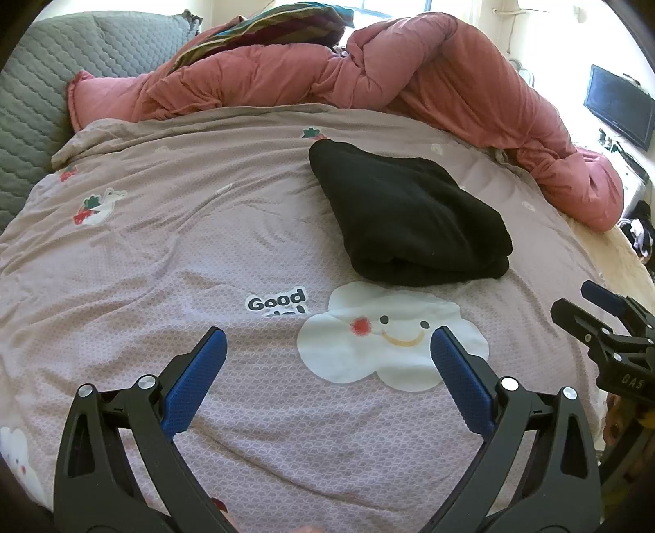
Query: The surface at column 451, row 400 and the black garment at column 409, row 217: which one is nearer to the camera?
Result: The surface at column 451, row 400.
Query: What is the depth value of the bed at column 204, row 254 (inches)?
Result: 8.9 inches.
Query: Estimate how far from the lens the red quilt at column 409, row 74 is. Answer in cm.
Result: 46.6 centimeters.
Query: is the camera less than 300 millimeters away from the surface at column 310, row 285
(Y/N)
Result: Y.
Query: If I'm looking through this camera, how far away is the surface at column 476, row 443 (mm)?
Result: 114 millimeters.
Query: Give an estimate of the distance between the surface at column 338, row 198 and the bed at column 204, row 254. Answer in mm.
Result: 141 millimeters.
